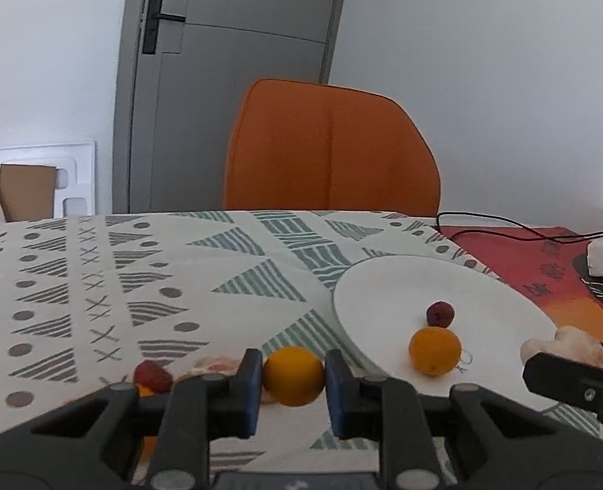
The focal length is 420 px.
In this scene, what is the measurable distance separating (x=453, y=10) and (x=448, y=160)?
467mm

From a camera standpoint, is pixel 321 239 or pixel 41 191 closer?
pixel 321 239

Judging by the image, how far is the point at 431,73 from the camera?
3.821 ft

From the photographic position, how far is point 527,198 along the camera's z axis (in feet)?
2.96

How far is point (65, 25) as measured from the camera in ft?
3.86

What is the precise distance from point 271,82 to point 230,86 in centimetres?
90.5

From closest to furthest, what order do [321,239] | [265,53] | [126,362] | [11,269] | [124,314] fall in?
[126,362], [124,314], [11,269], [321,239], [265,53]

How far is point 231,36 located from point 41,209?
38.84 inches

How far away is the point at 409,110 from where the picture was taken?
1275 mm

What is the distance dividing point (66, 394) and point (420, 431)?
0.706 ft

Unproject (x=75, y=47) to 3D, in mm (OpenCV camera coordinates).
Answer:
(-815, -726, 1232)

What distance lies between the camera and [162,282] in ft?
1.10

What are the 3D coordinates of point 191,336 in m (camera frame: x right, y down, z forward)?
(-0.077, 0.064, 0.282)

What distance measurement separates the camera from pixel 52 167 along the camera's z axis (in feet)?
4.42

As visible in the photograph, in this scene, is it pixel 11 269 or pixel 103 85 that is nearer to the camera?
pixel 11 269

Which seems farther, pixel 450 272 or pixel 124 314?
pixel 450 272

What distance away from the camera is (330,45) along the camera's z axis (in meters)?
1.65

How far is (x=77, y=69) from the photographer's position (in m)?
1.27

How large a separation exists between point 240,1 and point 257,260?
1.41 metres

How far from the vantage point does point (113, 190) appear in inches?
60.13

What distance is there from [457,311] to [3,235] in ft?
1.52

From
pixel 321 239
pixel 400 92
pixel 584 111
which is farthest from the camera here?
pixel 400 92

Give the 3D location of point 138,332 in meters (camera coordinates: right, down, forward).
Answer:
(-0.114, 0.061, 0.272)
